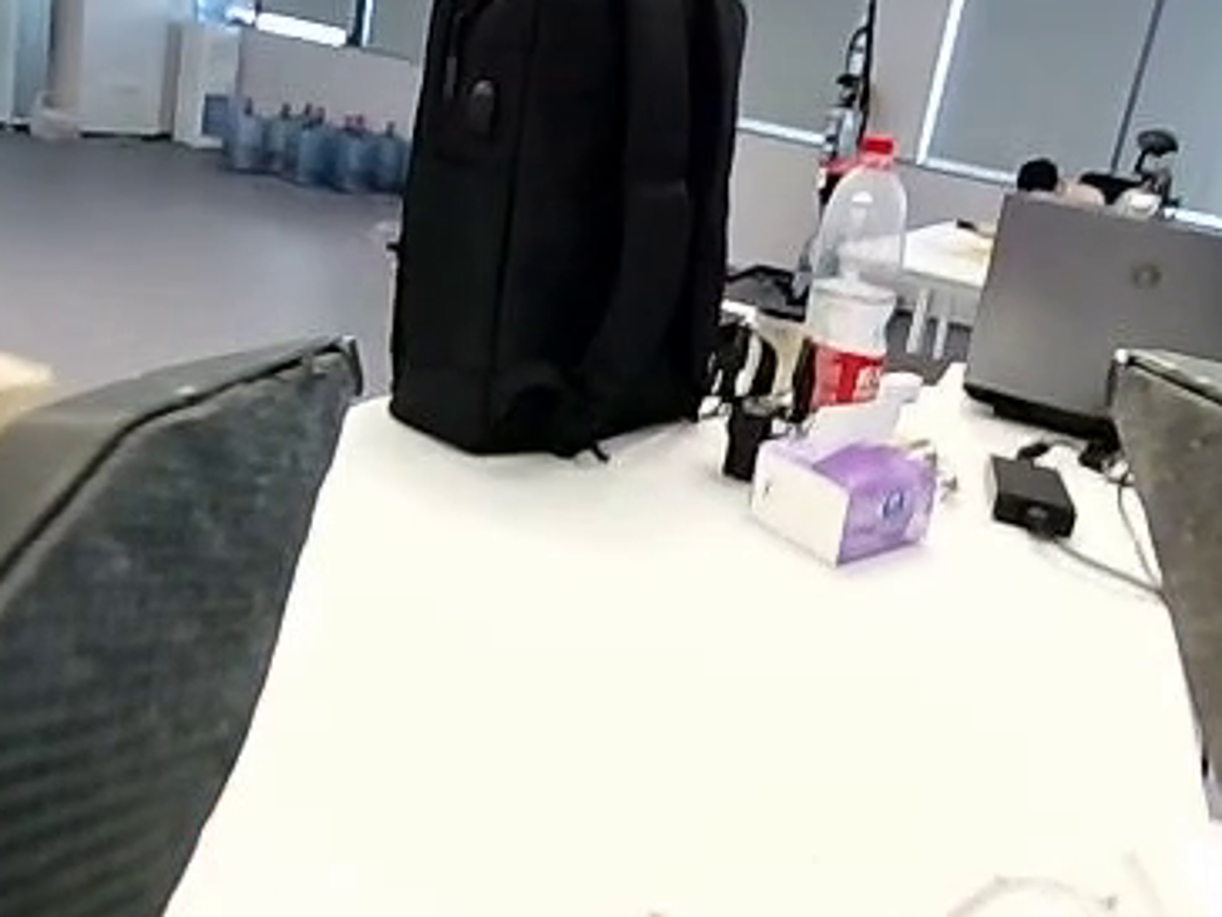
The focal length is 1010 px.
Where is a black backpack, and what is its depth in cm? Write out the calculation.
Location: (562, 253)
Opposite edges: (411, 168), (725, 195)
Size in the image = sqrt((725 - 411)^2 + (195 - 168)^2) = 315 px
Real size: about 25.2 cm
Depth = focal length * real size / size in the image = 1010 * 25.2 / 315 = 80.8 cm
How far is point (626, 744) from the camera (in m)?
0.514
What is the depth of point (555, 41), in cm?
74.8
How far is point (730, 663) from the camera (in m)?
0.609
